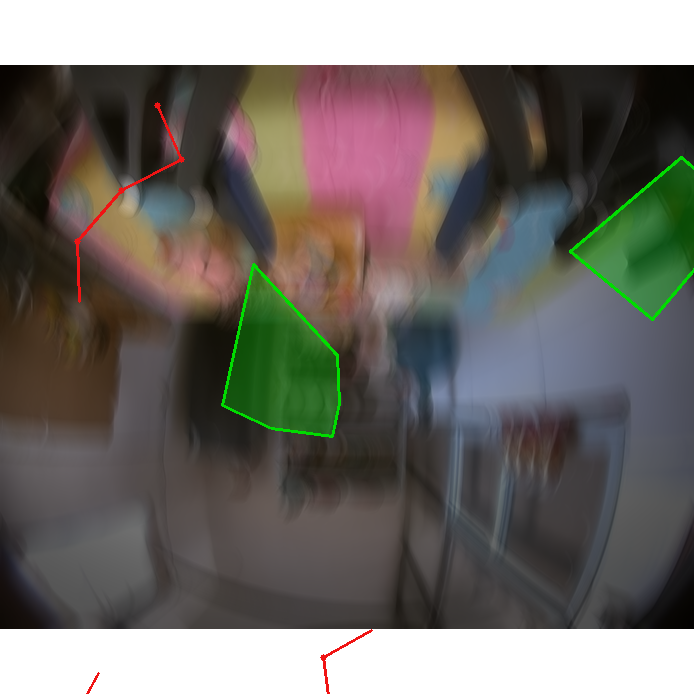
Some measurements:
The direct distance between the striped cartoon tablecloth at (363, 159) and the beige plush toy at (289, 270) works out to 177 millimetres.
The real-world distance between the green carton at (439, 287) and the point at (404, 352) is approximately 812 millimetres.
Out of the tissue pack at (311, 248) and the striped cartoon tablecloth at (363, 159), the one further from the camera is the tissue pack.
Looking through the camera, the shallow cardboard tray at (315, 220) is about 292 millimetres away.
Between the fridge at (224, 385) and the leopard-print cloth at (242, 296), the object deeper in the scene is the fridge.
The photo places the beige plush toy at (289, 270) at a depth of 348 millimetres.
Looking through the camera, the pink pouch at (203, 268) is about 297 millimetres away.
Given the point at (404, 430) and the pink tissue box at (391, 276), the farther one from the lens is the point at (404, 430).
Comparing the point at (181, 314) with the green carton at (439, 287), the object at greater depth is the point at (181, 314).
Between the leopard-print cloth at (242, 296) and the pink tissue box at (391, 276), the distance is 252 millimetres.
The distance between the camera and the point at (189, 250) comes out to 277 millimetres.
